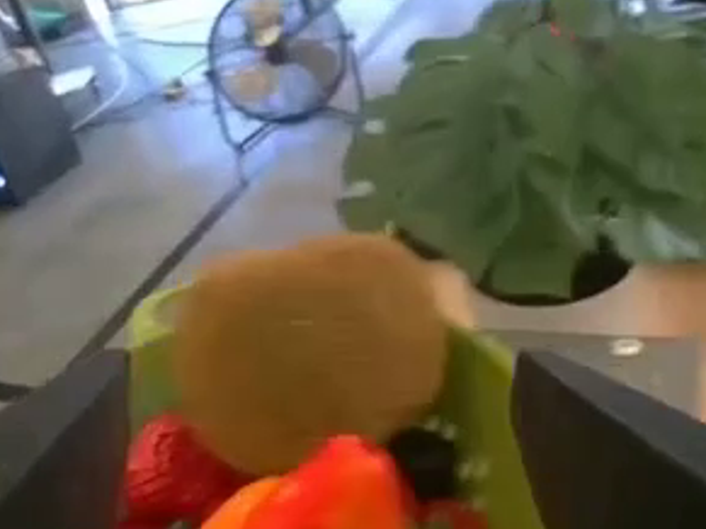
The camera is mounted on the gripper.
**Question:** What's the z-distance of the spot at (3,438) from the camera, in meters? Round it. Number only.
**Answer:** 0.07

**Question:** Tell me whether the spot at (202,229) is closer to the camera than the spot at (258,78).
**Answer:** yes

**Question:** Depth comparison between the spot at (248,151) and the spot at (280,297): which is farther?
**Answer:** spot at (248,151)

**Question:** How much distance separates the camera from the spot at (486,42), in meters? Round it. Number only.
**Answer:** 0.36

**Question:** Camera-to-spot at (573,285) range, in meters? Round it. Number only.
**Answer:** 0.35

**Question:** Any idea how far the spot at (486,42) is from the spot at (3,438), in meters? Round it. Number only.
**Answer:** 0.32

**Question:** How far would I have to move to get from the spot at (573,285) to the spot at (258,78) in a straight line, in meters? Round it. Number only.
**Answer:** 3.01

